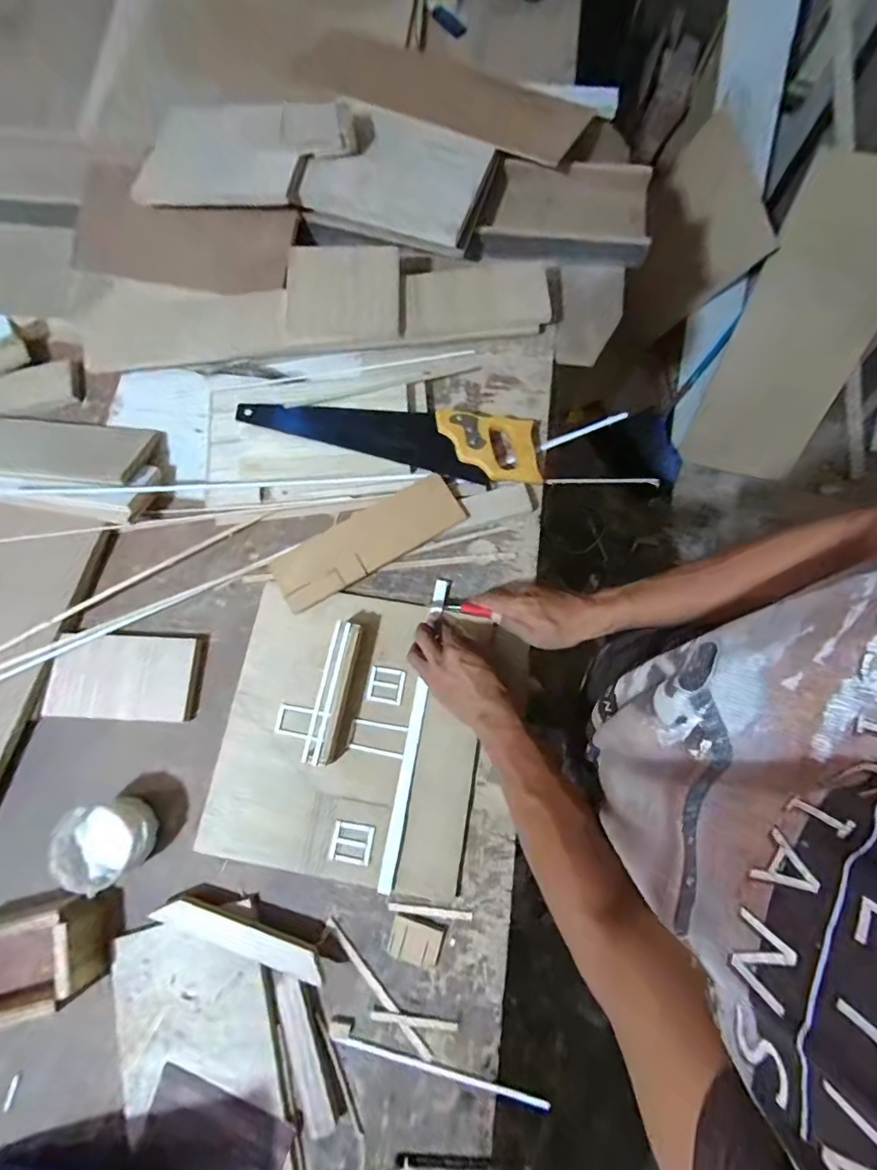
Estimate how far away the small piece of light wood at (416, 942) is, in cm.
51.8
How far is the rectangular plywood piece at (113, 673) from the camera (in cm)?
59.1
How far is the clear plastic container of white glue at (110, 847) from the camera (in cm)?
52.3
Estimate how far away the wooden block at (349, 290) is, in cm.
67.1
